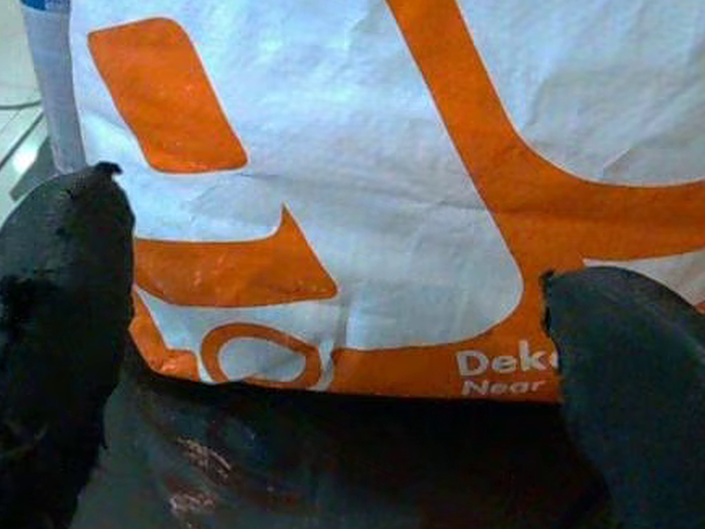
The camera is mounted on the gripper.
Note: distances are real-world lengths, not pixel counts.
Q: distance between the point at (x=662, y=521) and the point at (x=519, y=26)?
About 149 mm apart.
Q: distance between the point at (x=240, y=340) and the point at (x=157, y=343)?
About 50 mm apart.
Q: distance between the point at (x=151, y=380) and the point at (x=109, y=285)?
About 266 mm apart.
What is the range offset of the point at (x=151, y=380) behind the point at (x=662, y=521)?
Roughly 250 mm.
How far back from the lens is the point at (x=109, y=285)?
It's roughly 81 mm from the lens.
